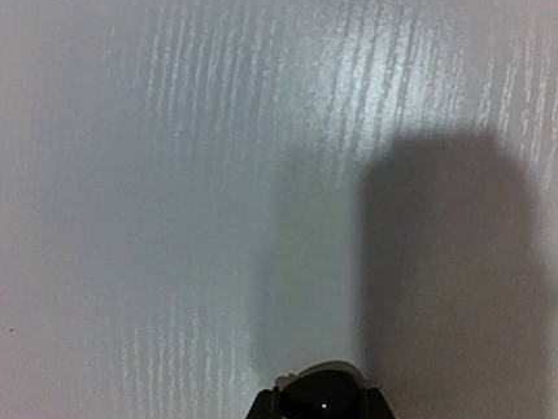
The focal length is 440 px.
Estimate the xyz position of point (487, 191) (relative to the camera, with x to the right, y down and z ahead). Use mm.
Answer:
(43, -3, 85)

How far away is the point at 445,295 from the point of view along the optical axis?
90mm

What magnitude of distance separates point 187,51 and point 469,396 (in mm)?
105

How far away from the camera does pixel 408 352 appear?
0.093m

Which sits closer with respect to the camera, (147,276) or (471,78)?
(471,78)

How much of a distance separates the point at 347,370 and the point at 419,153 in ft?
0.170

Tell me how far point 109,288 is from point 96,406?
4.2 centimetres

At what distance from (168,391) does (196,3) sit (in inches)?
3.99

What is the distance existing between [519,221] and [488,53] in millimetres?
36

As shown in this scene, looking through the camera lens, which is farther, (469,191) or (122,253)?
(122,253)

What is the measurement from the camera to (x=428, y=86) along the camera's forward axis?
0.282 ft

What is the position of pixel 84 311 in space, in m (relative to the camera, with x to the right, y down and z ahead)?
(-0.056, 0.030, 0.118)

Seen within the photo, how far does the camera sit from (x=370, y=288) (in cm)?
9.4

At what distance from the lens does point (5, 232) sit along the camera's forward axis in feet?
0.412

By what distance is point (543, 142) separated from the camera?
80mm

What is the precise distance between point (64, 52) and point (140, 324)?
0.079 m

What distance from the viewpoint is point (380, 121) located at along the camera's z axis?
0.090 m

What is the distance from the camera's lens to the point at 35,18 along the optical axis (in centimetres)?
11.5

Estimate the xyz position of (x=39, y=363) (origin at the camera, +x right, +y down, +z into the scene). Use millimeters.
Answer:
(-80, 52, 128)

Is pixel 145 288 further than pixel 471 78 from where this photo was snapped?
Yes

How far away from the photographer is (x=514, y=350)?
8.6 cm
